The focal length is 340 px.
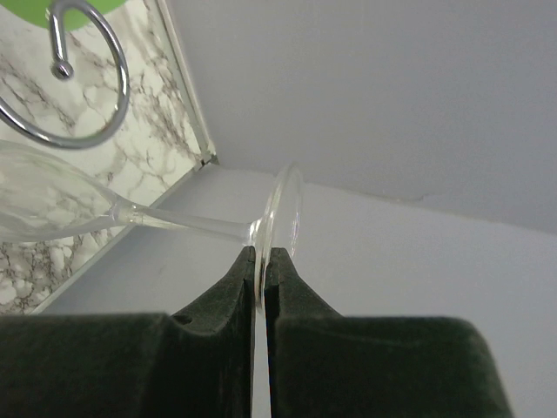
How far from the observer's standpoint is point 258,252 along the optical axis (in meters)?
0.136

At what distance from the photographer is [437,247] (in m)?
0.474

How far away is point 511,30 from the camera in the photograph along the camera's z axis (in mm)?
340

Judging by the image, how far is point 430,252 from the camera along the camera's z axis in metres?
0.469

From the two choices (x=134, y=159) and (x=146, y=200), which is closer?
(x=134, y=159)

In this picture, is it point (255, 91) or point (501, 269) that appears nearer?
point (501, 269)

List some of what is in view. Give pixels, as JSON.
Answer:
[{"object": "stem", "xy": [183, 225]}]

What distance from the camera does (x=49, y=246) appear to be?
1.436ft

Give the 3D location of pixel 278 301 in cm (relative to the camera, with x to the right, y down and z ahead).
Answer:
(-0.1, 2.3, 8.7)

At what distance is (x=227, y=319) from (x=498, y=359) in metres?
0.396

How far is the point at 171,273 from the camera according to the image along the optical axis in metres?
0.513

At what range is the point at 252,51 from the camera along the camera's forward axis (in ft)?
1.648

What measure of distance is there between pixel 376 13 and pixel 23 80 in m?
0.403

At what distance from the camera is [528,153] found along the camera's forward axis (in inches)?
15.96

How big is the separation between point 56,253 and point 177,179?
227mm

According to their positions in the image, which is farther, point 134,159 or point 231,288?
point 134,159

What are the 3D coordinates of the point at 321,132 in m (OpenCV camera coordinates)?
(0.065, -0.122, 0.537)

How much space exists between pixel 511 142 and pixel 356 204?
0.755ft
